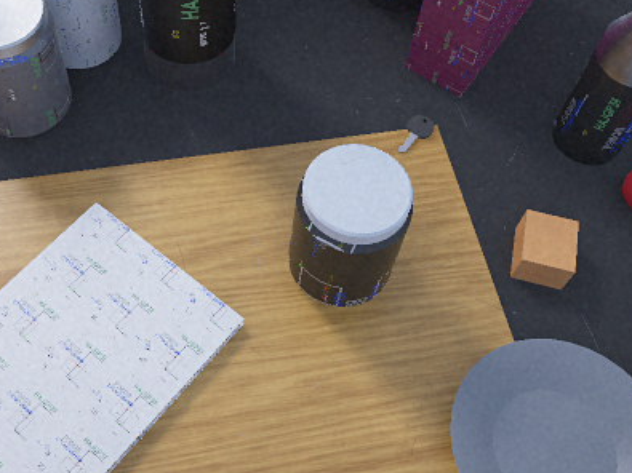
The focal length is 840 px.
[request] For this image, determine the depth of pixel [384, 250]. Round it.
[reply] 24 inches
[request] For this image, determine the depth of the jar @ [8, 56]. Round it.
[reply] 25 inches
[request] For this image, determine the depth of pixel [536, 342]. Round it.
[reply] 26 inches
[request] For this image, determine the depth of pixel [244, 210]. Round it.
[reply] 29 inches
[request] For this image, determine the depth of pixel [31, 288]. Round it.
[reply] 26 inches
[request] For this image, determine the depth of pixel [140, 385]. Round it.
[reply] 25 inches
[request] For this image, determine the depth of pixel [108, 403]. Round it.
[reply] 25 inches
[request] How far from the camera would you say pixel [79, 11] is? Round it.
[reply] 28 inches
